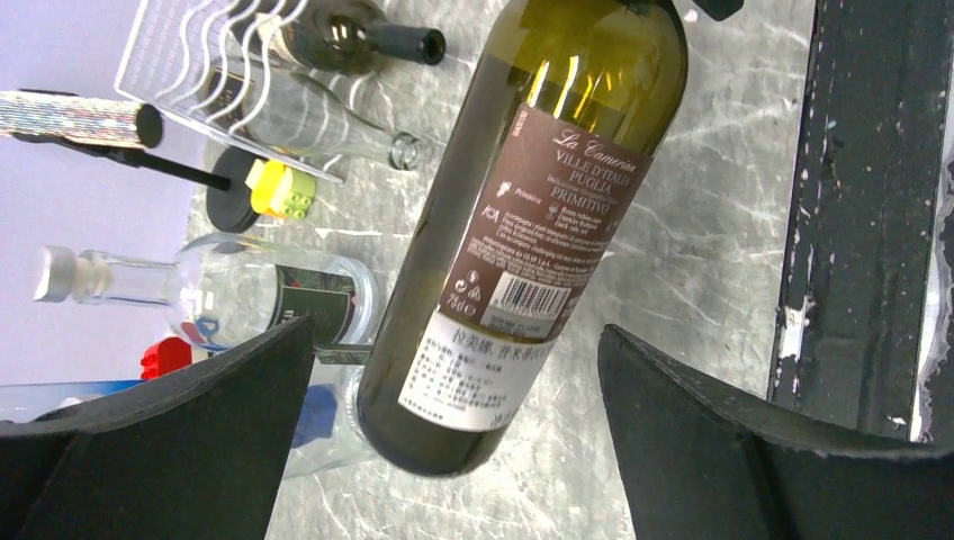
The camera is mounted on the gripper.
(1) If the bottle at pixel <577, 84> were shoved straight away from the silver cap at pixel <54, 287>, which way would it slide in the camera's view, right or left?
Solution: right
(2) If a gripper meant to grasp the rightmost of the bottle at pixel <577, 84> or the silver cap at pixel <54, 287> in the image slipped onto the other one, which did it end up grasping?
Solution: the silver cap
(3) A shout from the camera bounces off each object. Which of the silver cap at pixel <54, 287> or the bottle at pixel <577, 84> sends its echo back quicker?
Solution: the bottle
(4) With equal real widths, which would appear wider in the image: the silver cap at pixel <54, 287> or the bottle at pixel <577, 84>?
Solution: the bottle
